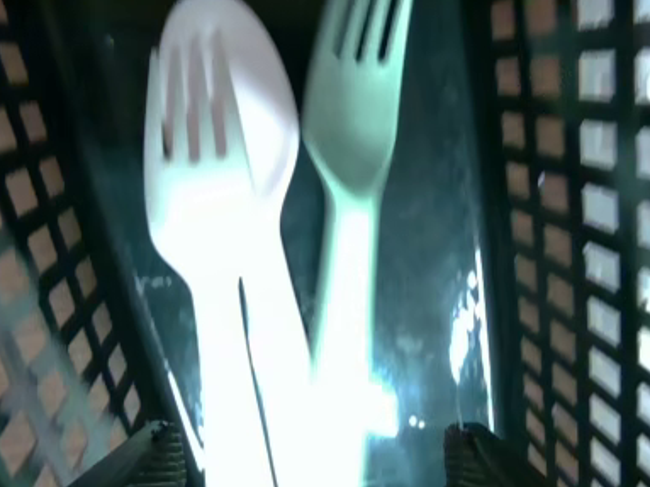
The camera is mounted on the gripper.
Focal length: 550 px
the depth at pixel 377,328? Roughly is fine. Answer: About 16 cm.
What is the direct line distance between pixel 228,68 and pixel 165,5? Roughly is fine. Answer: Somewhere around 3 cm.
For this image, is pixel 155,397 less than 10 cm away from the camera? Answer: no
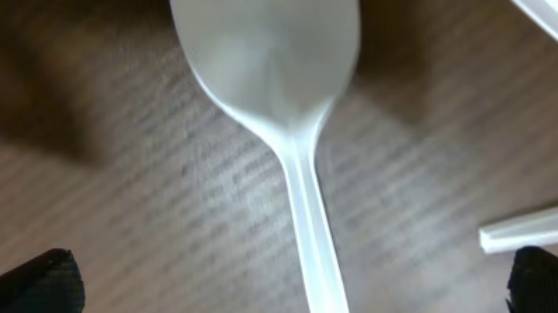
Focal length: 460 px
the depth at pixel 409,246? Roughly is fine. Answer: About 13 cm.
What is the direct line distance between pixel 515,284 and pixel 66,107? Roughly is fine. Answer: Somewhere around 11 cm.
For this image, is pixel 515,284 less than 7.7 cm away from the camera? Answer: no
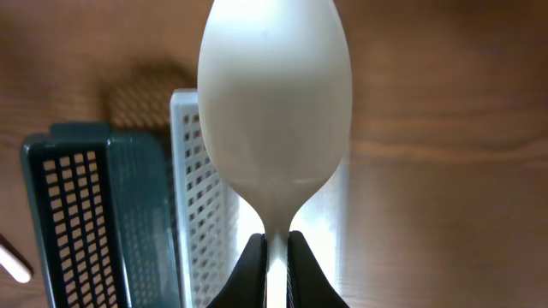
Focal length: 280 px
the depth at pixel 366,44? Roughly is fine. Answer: About 26 cm.
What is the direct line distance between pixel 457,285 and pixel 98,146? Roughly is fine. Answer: Somewhere around 40 cm.
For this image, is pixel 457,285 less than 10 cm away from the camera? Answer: no
